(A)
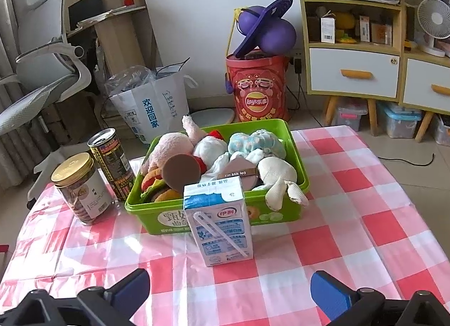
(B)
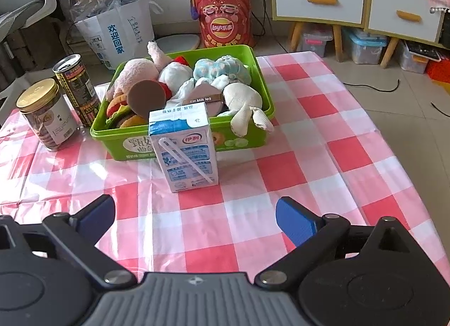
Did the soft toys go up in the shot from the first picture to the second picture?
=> Yes.
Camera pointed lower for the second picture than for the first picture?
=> Yes.
